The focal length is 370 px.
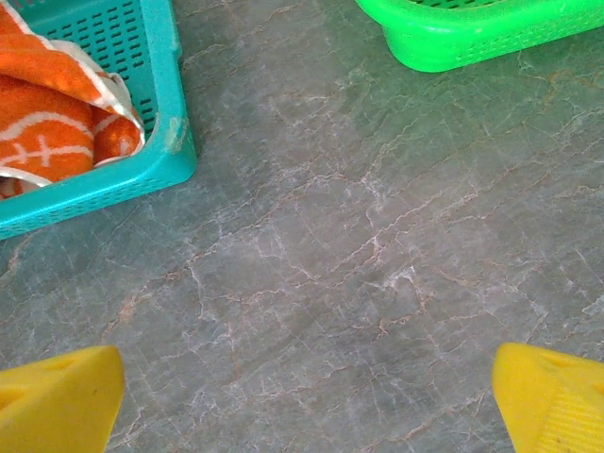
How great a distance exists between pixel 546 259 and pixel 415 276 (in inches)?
3.40

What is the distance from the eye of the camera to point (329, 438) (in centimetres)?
24.5

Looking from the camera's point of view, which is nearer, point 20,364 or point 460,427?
point 460,427

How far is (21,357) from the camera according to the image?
28.9cm

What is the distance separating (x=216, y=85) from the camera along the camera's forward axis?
0.302 metres

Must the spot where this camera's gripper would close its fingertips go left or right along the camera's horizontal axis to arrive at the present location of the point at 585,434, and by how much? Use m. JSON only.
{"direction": "right", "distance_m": 0.049}

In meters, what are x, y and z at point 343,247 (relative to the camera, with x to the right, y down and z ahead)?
(0.027, 0.017, 0.265)

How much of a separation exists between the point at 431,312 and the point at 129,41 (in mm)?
334

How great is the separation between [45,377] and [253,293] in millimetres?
196

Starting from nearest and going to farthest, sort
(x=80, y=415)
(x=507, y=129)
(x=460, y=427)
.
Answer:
(x=80, y=415) < (x=460, y=427) < (x=507, y=129)

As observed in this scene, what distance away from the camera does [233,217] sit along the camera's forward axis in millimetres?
281

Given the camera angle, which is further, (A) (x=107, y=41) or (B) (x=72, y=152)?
(A) (x=107, y=41)

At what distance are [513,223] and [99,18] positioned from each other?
38.2cm

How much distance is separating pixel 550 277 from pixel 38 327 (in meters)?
0.381

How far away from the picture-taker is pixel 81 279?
29.2 centimetres

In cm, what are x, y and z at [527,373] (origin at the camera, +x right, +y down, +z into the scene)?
(4.9, 3.3, 8.0)

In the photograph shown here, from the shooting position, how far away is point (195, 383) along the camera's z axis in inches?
10.43

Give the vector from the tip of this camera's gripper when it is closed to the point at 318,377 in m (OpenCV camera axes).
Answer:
(0.008, 0.071, 0.160)

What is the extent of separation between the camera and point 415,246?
25.7cm

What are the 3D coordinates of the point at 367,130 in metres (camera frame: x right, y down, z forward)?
(0.046, -0.069, 0.276)

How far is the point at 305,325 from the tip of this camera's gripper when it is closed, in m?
0.171

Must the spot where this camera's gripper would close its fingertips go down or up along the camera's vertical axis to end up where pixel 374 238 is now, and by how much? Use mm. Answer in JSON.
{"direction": "up", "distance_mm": 25}

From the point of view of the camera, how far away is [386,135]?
0.897ft

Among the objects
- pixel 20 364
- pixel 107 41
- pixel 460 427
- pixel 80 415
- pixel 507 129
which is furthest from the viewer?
pixel 107 41

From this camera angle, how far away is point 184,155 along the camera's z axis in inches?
9.76

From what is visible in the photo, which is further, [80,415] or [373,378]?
[373,378]

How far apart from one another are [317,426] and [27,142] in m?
0.279
